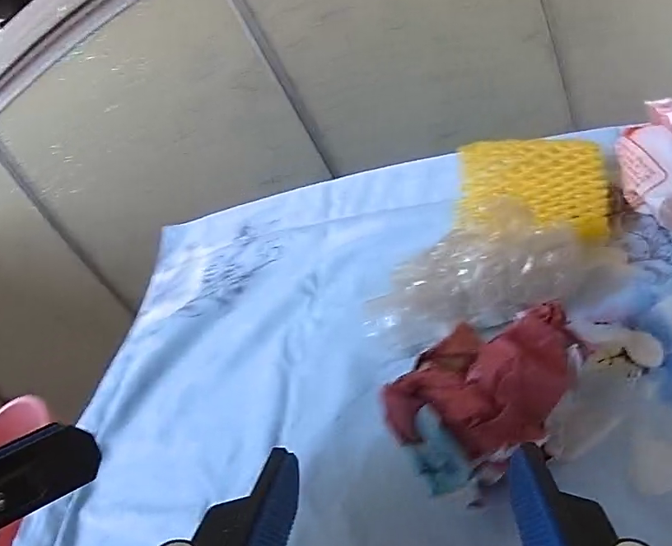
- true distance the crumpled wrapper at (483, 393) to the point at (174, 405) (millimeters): 202
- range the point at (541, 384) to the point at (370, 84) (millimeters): 610
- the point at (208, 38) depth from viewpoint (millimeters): 602
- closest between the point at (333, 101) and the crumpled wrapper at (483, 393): crumpled wrapper at (483, 393)
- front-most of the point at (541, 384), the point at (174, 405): point at (541, 384)
